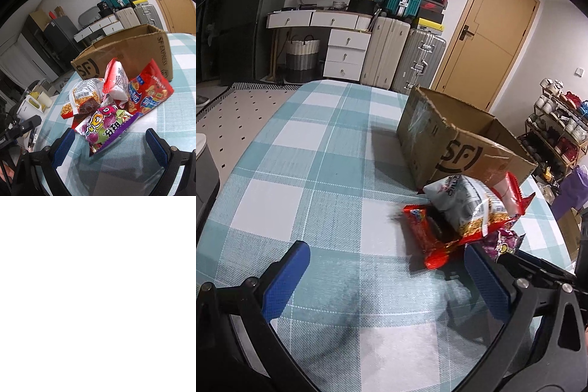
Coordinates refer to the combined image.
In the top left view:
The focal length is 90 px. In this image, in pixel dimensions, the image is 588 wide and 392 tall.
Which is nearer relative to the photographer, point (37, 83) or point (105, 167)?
point (105, 167)

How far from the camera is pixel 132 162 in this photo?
11.0 centimetres

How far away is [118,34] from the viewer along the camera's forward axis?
262 mm

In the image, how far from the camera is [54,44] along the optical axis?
1951 mm

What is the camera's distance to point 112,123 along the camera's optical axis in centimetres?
11.8

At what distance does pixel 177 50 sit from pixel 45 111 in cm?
102.5

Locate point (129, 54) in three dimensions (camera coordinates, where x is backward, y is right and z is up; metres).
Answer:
(-0.149, 0.055, 0.081)

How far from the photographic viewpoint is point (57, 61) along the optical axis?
2.497 meters

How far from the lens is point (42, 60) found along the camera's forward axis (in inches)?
103.71

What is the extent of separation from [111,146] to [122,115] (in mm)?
73

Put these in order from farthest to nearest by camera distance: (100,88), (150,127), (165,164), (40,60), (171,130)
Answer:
1. (40,60)
2. (100,88)
3. (150,127)
4. (171,130)
5. (165,164)

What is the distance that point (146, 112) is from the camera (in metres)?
0.138

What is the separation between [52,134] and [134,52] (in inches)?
13.48

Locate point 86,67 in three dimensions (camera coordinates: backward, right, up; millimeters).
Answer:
(-209, -28, 73)

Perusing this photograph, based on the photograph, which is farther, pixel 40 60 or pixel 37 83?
pixel 40 60

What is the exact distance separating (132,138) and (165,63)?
6.01 inches

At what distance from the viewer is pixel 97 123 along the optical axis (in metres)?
0.134
